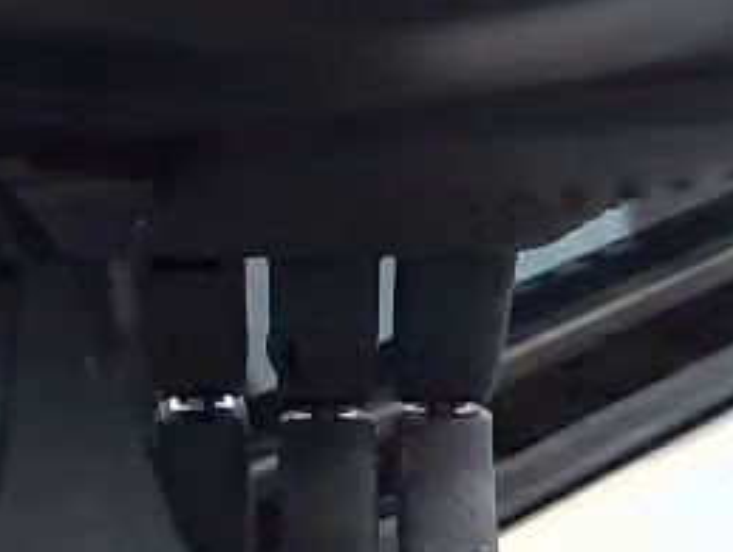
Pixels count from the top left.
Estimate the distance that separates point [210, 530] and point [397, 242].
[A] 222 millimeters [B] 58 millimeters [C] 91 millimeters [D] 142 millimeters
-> [B]
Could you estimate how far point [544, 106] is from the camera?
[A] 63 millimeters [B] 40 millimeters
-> [A]
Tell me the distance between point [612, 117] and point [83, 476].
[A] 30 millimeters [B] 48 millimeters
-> [B]
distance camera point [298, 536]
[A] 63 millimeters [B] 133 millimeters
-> [B]
